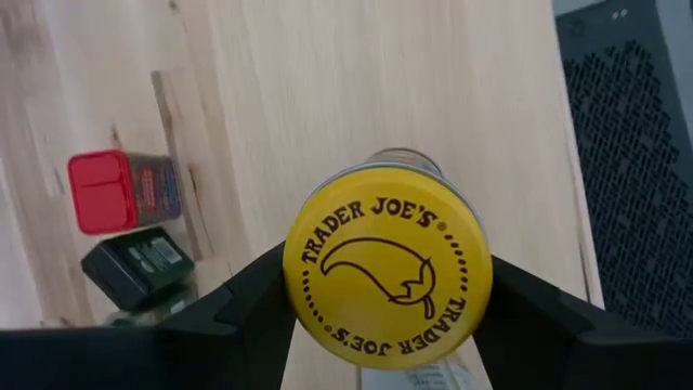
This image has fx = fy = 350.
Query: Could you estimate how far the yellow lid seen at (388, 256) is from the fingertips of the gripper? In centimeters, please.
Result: Around 3 cm to the yellow lid seen at (388, 256).
